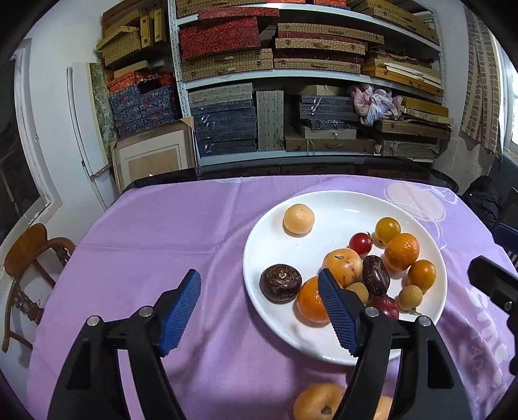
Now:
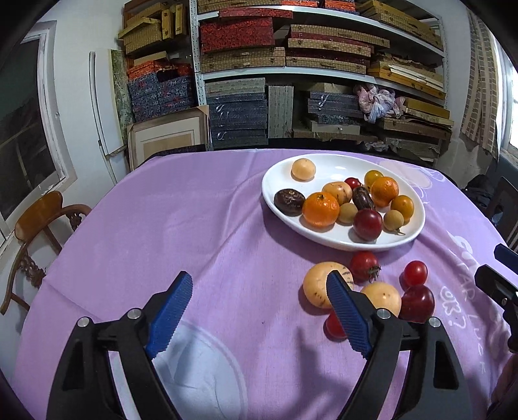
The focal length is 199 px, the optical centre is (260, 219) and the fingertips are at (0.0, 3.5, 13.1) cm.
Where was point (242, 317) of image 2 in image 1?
out of view
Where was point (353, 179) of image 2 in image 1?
[362, 235]
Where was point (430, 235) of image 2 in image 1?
[448, 301]
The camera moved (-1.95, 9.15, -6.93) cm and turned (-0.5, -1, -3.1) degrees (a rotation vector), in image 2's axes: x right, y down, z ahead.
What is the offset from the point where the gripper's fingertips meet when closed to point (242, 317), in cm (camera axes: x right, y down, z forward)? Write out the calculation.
Match in image 1: out of view, so can't triangulate
Estimated depth ~ 17.0 cm
Right of the camera ~ -1.7 cm
Down from the camera ~ 9.1 cm
Offset = (right, down, depth) - fingertips = (-1.7, 9.1, 17.0) - (0.0, 3.5, 13.1) = (-1.7, 5.6, 3.9) cm
Between the fingers? no
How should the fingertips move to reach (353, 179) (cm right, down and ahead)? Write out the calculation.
Match in image 1: (362, 235)
Lens distortion: too large to triangulate
Estimated depth ~ 29.3 cm
Right of the camera ~ 15.0 cm
Down from the camera ~ -6.6 cm
Offset = (right, down, depth) - fingertips = (15.0, -6.6, 29.3) - (0.0, 3.5, 13.1) = (15.0, -10.1, 16.2) cm
Between the fingers? no
